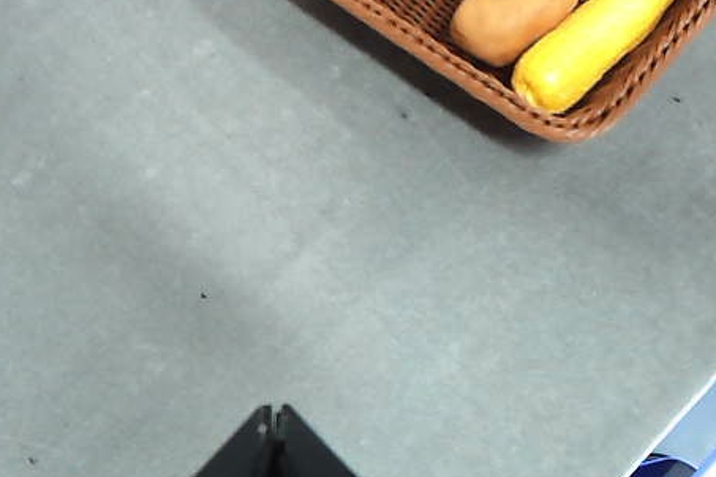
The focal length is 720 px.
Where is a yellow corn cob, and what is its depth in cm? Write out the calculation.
Position in the image: (566, 62)
Edges: (575, 10), (619, 60)
Apparent span = √((619 - 575)² + (60 - 10)²) = 67 px
True span ≈ 4.5 cm
Distance from the camera = focal length · true span / apparent span = 720 · 4.5 / 67 = 48.4 cm
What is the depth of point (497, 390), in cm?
43.4
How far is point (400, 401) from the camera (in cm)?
43.7
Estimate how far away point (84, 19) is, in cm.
58.4
